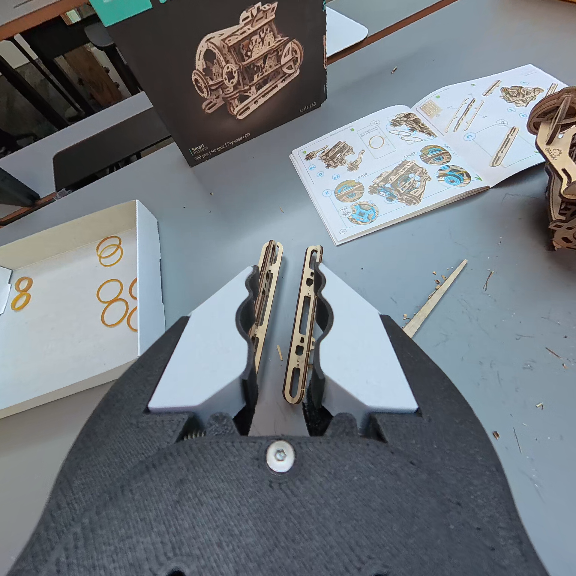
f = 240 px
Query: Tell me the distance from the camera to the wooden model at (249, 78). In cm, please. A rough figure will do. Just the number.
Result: 26
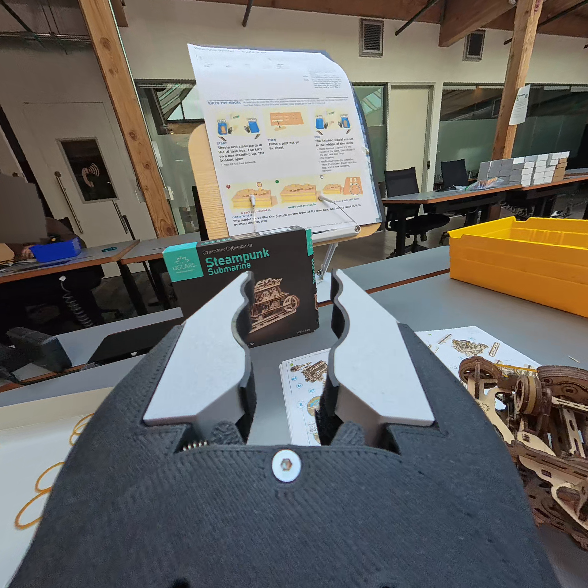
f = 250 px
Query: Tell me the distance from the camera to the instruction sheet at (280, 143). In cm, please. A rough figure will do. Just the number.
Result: 44
